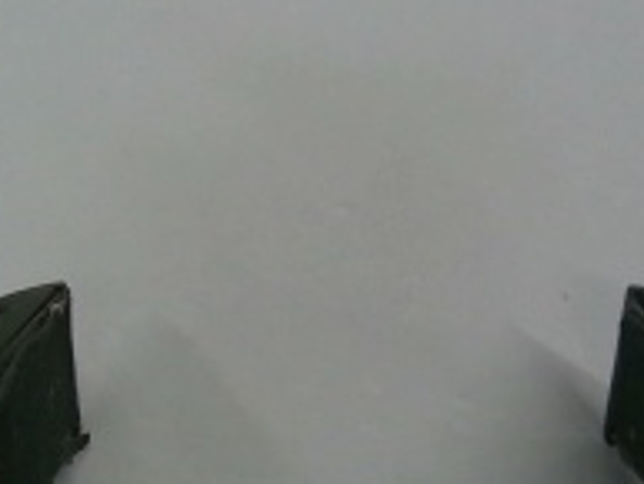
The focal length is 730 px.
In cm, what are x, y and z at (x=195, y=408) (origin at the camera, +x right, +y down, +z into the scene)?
(-1.9, 2.5, 10.8)

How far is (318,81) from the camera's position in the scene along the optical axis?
143 mm

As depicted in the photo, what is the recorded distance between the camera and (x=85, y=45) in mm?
145

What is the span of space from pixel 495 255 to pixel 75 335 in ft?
0.23

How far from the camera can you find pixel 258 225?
125 mm

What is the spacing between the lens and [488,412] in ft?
0.36

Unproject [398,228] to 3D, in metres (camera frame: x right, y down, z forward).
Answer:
(0.013, -0.002, 0.127)

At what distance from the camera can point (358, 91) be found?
14.2 cm

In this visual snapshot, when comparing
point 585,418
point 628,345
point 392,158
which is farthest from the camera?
point 392,158

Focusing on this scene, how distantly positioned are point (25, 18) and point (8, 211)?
0.05 m

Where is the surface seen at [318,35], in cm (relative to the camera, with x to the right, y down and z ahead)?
(-0.1, -4.1, 14.9)

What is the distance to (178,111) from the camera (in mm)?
137

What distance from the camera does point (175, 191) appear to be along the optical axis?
128mm

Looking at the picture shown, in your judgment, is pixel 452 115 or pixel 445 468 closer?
pixel 445 468

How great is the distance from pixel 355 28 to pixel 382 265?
55 millimetres

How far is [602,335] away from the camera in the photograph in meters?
0.12

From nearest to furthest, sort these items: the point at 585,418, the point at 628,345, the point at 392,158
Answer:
the point at 628,345 → the point at 585,418 → the point at 392,158

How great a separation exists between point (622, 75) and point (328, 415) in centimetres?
9.2

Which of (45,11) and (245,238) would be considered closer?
(245,238)

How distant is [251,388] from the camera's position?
11.0 cm

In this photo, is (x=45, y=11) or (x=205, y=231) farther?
(x=45, y=11)

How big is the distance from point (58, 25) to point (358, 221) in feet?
0.25

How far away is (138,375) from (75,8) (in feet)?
0.27
